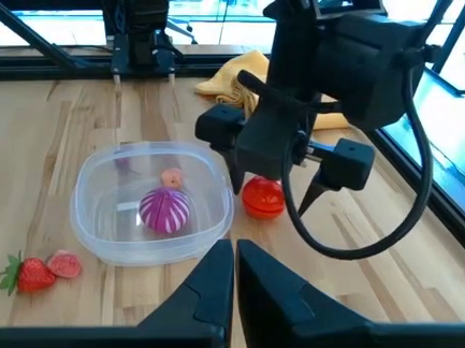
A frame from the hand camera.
* **TCP vertical move in camera frame for the strawberry at (26, 273):** down
* **TCP lateral offset to the strawberry at (26, 273) (inches):** 7.1 to the left
